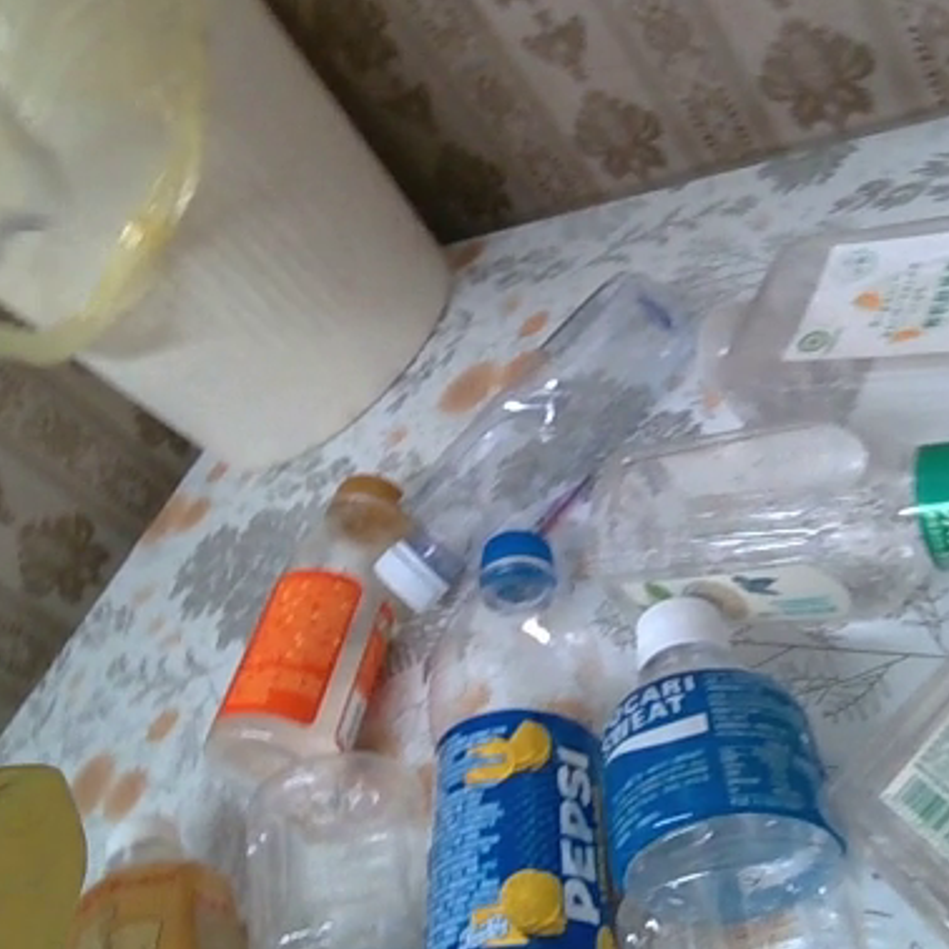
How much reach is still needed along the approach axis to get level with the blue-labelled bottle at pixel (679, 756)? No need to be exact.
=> About 0.13 metres.
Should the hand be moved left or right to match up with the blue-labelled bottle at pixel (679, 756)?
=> Right!
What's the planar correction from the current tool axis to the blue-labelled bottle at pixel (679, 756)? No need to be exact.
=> 0.03 metres right / 0.12 metres down.
